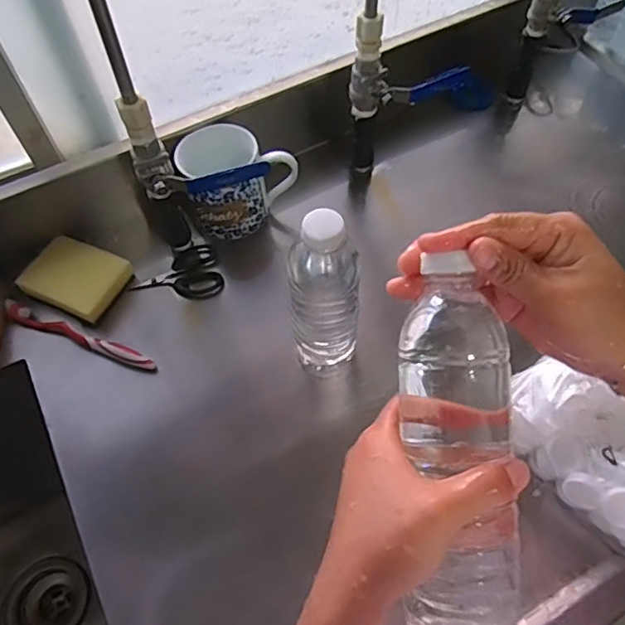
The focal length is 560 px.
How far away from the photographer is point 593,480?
0.464 m

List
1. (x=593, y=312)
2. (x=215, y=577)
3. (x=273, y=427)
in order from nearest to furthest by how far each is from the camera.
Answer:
1. (x=593, y=312)
2. (x=215, y=577)
3. (x=273, y=427)

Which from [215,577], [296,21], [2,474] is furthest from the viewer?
[2,474]

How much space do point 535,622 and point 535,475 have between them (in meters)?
0.121

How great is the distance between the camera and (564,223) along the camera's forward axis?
0.291 m

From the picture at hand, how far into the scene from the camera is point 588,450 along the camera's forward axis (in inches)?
18.95

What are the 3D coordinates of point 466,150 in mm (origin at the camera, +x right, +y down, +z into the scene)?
(231, -244, 839)

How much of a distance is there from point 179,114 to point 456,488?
605 millimetres

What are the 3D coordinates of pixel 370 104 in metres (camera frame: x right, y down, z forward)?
(0.065, -0.231, 0.620)

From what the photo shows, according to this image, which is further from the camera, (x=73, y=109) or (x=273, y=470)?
(x=73, y=109)

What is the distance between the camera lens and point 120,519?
50.8 cm

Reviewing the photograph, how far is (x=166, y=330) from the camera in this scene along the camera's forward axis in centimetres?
60.9

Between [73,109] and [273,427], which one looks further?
[73,109]

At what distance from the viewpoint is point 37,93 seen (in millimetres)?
630

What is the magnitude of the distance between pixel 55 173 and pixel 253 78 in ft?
0.910

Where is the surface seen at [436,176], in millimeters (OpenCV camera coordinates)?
(192, -211, 864)

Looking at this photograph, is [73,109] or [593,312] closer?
[593,312]

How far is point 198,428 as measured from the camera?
1.822 ft

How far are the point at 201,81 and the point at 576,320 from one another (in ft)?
1.880

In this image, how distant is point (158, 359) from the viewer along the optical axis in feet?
1.953

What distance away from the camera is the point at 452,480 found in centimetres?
27.1

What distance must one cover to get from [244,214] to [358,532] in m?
0.434

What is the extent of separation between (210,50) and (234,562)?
1.874ft
